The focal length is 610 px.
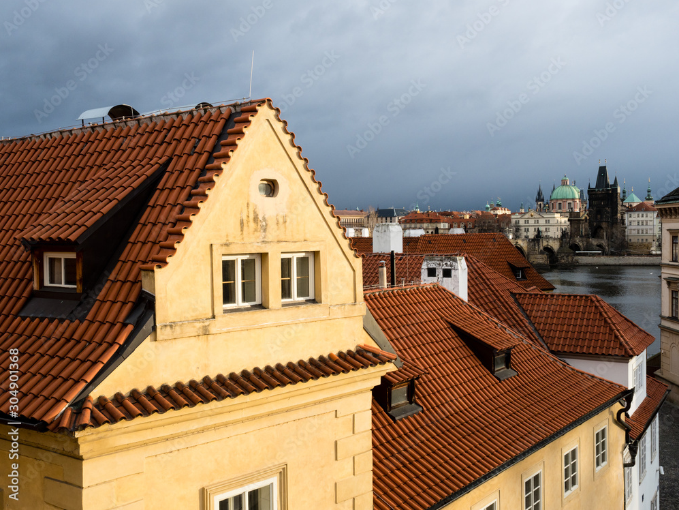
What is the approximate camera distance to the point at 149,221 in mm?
6729

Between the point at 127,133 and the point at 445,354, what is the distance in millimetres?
7511

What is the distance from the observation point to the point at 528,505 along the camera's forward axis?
38.4 feet

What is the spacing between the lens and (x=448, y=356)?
1258cm

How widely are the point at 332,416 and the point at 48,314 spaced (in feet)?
11.4

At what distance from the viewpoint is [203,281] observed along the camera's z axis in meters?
6.50

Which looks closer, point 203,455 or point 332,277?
point 203,455

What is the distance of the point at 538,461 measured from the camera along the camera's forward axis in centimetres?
1175

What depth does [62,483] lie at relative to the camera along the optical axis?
5.60 meters

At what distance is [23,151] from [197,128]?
355 cm

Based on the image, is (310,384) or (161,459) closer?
(161,459)

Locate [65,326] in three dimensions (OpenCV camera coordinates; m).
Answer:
(-2.82, 0.73, 6.31)

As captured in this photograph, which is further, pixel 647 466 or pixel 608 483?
pixel 647 466

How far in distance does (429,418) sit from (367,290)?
3.47 metres

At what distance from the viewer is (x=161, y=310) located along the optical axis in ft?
19.9

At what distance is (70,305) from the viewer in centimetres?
657

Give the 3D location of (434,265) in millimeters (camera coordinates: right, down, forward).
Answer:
(2817, 314, 18267)

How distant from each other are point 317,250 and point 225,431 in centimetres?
246

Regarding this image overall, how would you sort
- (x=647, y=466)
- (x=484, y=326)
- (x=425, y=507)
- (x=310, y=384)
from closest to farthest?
(x=310, y=384) < (x=425, y=507) < (x=484, y=326) < (x=647, y=466)

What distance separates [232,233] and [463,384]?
7007 mm

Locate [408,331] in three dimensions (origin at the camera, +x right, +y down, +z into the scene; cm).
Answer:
(142, 155, 1251)

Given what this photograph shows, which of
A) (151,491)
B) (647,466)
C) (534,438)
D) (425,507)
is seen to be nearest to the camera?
(151,491)

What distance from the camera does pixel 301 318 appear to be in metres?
7.41
